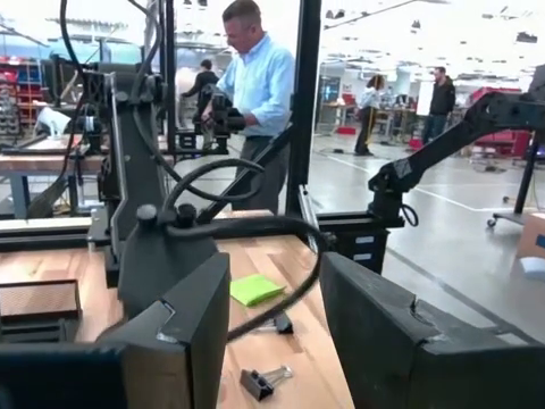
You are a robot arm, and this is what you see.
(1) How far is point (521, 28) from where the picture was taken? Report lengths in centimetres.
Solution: About 513.9 centimetres.
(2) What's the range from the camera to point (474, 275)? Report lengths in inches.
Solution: Around 107.3 inches.
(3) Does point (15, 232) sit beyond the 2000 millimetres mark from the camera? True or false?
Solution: False.
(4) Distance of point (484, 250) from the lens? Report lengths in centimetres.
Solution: It's roughly 318.6 centimetres from the lens.
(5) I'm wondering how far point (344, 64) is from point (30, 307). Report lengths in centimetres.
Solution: Roughly 529.7 centimetres in a straight line.
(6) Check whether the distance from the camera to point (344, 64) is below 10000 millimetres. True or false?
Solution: True.
